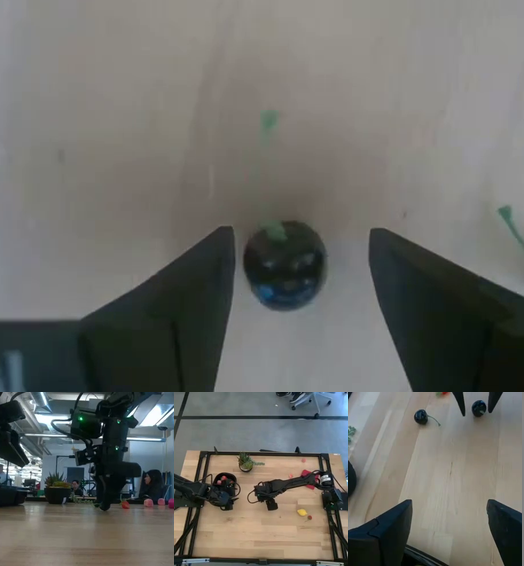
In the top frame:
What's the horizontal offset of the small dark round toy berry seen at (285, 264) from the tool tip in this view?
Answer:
Left 0.4 cm.
